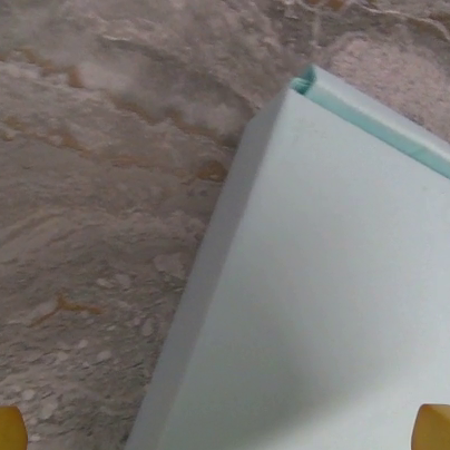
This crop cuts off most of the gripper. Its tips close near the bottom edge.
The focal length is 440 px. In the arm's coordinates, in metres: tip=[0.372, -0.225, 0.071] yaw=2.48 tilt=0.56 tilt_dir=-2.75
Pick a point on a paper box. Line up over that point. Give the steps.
Paper box: at (351, 313)
Where the gripper would land: (204, 418)
Error right in the picture ≈ 0.040 m
Error up in the picture ≈ 0.024 m
Picture right, in the arm's axes = (cos(yaw), sin(yaw)) = (cos(2.48), sin(2.48)) = (-0.789, 0.614)
Picture up, in the arm's axes = (-sin(yaw), cos(yaw)) = (-0.614, -0.789)
Move = error right · picture right + error up · picture up = 0.040 · (-0.789, 0.614) + 0.024 · (-0.614, -0.789) = (-0.046, 0.006) m
New position = tip + move = (0.372, -0.225) + (-0.046, 0.006) = (0.326, -0.219) m
Distance to move = √((-0.046)² + 0.006²) = 0.046 m
Lined up to begin with (within 0.02 m)? 0.046 ≥ 0.02, so no
